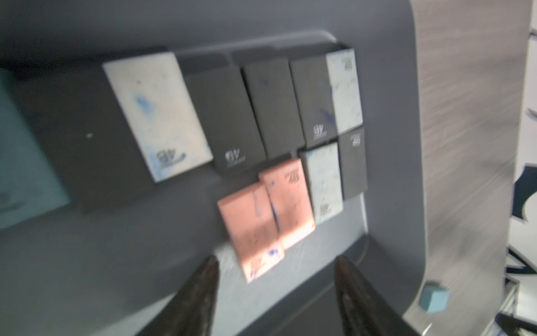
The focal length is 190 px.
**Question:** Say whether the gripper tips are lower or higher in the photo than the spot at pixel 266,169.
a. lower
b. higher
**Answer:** a

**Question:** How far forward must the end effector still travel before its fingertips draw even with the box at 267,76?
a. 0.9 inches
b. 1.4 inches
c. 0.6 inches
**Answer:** b

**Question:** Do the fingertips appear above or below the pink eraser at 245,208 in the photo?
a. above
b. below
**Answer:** b

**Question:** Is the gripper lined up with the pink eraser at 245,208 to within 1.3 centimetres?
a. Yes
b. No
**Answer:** b

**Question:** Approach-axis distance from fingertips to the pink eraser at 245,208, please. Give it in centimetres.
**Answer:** 1.1 centimetres

